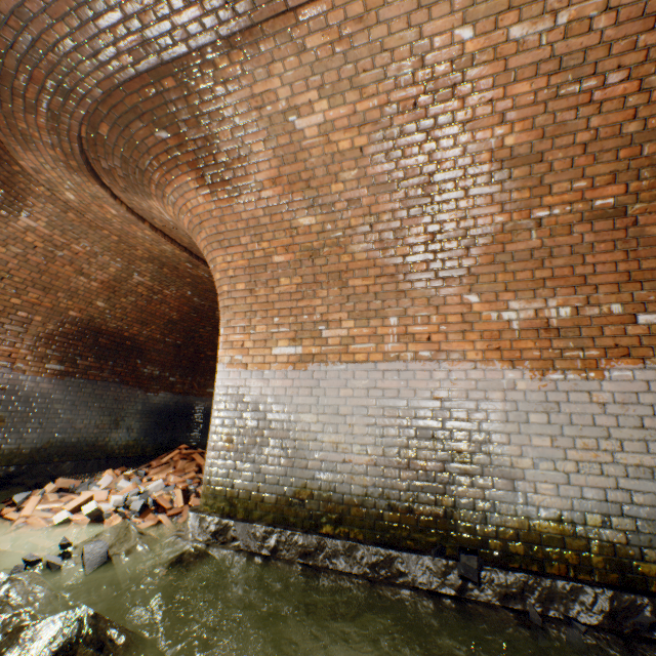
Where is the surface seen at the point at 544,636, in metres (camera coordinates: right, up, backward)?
(1.46, -2.07, -2.21)

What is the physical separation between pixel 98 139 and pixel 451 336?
15.2 feet

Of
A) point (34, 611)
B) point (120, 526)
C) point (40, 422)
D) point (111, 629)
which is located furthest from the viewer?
point (40, 422)

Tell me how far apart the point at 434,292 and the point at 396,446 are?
157 cm

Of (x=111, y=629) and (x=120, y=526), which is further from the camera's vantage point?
(x=120, y=526)

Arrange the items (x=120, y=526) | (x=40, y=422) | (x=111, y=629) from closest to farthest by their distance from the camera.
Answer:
(x=111, y=629) < (x=120, y=526) < (x=40, y=422)

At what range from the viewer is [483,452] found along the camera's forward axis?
9.44 feet

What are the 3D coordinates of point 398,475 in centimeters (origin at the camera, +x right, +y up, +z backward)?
(66, -137, -306)

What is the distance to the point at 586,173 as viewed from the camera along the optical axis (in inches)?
111

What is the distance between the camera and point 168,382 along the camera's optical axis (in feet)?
29.9

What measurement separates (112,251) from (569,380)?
7433 mm

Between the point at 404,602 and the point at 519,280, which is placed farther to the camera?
the point at 519,280

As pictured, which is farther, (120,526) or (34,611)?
(120,526)

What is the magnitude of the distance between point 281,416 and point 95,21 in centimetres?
385

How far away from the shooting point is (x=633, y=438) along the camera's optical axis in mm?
2557

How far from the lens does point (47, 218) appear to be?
533 centimetres

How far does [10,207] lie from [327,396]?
5.60 m

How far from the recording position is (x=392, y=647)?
2.24 meters

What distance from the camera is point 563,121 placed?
274cm

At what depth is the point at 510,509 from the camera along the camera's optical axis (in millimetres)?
2699

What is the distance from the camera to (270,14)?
255 cm

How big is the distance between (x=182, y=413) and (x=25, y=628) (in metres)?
8.15

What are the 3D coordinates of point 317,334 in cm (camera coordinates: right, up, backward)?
(-12, -8, -371)
